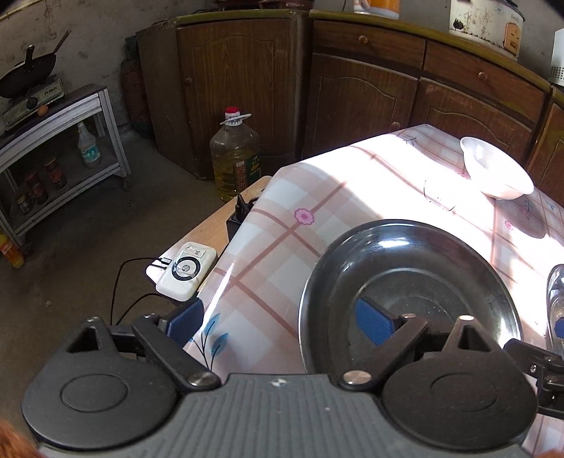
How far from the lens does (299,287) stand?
200 mm

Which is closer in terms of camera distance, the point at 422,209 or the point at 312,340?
the point at 312,340

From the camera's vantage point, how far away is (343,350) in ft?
0.584

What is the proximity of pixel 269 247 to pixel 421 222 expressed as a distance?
15.0cm

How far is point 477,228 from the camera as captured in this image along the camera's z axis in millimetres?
278

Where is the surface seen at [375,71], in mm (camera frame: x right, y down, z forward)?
(288, -512, 639)

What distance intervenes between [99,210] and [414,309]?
1237 mm

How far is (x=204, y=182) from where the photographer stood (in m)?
1.096

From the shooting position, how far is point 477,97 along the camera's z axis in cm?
49.2

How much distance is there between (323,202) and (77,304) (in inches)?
35.13

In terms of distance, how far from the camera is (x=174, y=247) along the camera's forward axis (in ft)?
1.412

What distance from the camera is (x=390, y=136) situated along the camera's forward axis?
0.403 meters

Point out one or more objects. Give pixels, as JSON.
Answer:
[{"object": "wok", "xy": [28, 70]}, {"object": "stained plaster wall", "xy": [88, 39]}]

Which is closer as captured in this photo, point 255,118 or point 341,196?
point 341,196

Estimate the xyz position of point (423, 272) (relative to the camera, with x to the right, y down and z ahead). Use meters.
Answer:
(0.138, 0.030, 0.227)

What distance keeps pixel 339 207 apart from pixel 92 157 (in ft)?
3.642

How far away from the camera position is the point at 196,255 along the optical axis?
1.316 feet

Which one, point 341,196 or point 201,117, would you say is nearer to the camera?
point 341,196
